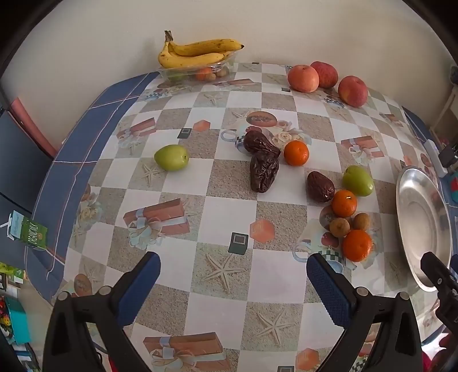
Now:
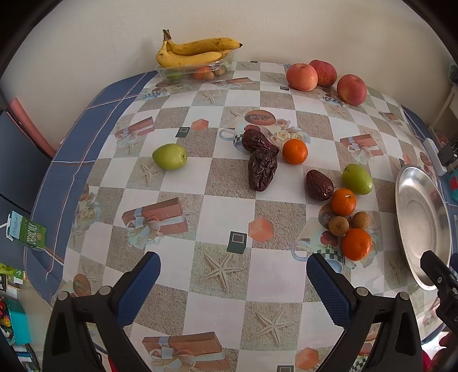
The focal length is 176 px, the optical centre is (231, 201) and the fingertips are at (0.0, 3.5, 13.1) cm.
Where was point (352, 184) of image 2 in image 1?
[353, 186]
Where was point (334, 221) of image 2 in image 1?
[335, 222]
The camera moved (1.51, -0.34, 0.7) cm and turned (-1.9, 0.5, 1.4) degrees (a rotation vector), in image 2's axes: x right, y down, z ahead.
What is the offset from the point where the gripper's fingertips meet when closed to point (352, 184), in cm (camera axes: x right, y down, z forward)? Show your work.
Same point in image 1: (353, 186)
Lens distortion: too large to triangulate
Estimated depth ≈ 19.0 cm
Right of the camera ≈ 15.8 cm
Down from the camera ≈ -2.2 cm
From the fingertips = (right, down, depth) − fingertips = (15.8, -2.2, 19.0) − (0.0, 3.5, 13.1) = (15.8, -5.7, 5.9) cm
Between the fingers? no
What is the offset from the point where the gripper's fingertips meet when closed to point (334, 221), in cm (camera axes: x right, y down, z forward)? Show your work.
Same point in image 1: (335, 222)
Lens distortion: too large to triangulate
Estimated depth ≈ 17.9 cm
Right of the camera ≈ 12.0 cm
Down from the camera ≈ 2.3 cm
From the fingertips = (right, down, depth) − fingertips = (12.0, 2.3, 17.9) − (0.0, 3.5, 13.1) = (12.0, -1.2, 4.8) cm
Between the fingers? no
